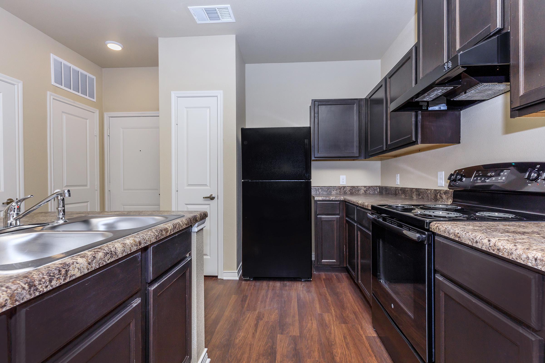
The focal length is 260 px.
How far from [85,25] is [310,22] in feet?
7.78

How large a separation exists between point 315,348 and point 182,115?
2.64m

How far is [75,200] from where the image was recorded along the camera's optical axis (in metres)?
3.40

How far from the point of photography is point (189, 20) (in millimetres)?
2686

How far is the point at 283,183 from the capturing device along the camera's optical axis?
9.55ft

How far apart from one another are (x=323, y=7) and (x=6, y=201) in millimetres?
3542

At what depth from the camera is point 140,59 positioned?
11.8 feet

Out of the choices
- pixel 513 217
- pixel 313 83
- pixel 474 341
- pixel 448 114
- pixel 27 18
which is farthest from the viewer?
pixel 313 83

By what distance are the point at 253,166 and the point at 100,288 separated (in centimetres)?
228

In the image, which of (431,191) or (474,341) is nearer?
(474,341)

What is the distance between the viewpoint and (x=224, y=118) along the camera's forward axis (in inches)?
119

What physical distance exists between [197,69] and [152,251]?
8.49 ft

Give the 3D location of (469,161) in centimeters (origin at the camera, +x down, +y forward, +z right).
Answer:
(-15, 194, 145)

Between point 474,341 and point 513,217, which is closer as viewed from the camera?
point 474,341

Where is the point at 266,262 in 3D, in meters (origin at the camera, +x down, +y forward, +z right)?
(0.90, 2.95, -0.07)

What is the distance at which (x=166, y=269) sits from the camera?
1121 millimetres

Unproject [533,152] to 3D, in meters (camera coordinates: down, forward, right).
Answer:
(-0.15, 1.42, 1.41)

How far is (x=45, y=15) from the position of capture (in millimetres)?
2623

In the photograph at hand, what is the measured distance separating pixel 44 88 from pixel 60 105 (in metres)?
0.25

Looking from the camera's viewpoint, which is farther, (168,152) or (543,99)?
(168,152)

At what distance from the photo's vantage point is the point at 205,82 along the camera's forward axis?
9.94 ft

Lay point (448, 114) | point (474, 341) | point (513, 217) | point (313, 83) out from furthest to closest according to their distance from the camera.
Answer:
point (313, 83) > point (448, 114) > point (513, 217) > point (474, 341)

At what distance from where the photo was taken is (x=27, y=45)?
276 centimetres
